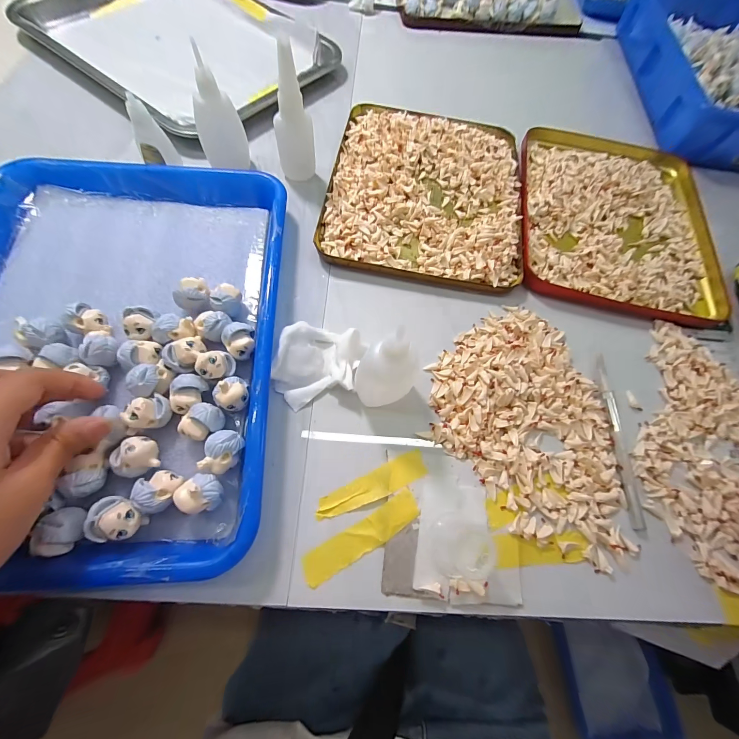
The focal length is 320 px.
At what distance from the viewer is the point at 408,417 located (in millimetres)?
252

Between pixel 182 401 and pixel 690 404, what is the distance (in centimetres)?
39.8

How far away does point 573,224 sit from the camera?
0.342 m

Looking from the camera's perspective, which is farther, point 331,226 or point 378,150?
point 378,150

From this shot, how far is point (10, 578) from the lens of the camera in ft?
0.551

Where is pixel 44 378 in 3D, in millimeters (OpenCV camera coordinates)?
(-179, 5, 174)

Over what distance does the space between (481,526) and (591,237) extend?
0.311 metres

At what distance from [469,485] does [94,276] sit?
0.343 metres

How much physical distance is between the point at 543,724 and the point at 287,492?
0.384 meters

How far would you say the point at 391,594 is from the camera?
204 mm

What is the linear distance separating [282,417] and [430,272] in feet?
0.612

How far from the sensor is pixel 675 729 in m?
0.722

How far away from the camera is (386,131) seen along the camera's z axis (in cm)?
36.2

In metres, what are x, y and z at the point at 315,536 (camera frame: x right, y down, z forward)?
(-0.036, 0.112, 0.213)

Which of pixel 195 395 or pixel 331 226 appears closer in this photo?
pixel 195 395

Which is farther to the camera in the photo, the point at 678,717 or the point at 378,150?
the point at 678,717

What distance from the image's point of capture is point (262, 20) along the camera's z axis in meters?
0.432

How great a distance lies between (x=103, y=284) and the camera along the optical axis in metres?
0.261

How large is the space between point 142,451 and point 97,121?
39.6cm

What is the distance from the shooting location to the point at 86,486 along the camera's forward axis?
7.48 inches

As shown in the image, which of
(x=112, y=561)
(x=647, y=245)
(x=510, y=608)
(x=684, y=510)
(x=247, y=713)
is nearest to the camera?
(x=112, y=561)

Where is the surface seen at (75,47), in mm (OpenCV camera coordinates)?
(-349, -383, 377)

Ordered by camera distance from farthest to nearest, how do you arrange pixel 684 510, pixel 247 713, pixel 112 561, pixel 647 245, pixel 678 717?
pixel 678 717
pixel 647 245
pixel 247 713
pixel 684 510
pixel 112 561
